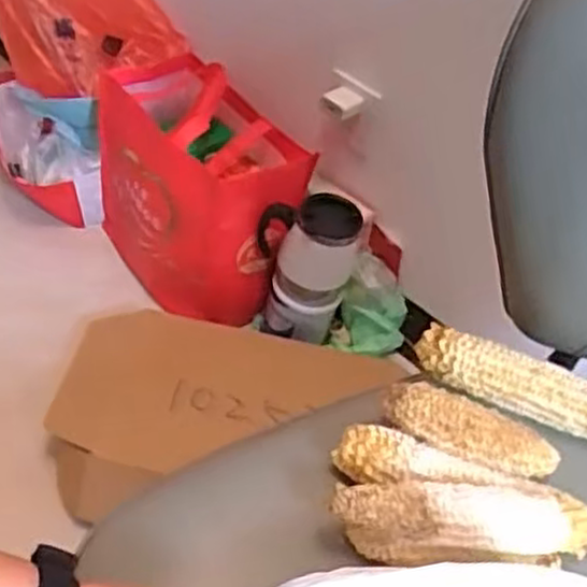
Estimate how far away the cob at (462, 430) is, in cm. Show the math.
Edge pixels: (387, 395), (557, 467)
True size ≈ 11.7 cm
Size in the image = √((557 − 387)² + (467 − 395)²) = 185 px
Focal length ≈ 790 px
Distance = focal length × true size ÷ size in the image = 790 × 11.7 ÷ 185 = 50.0 cm
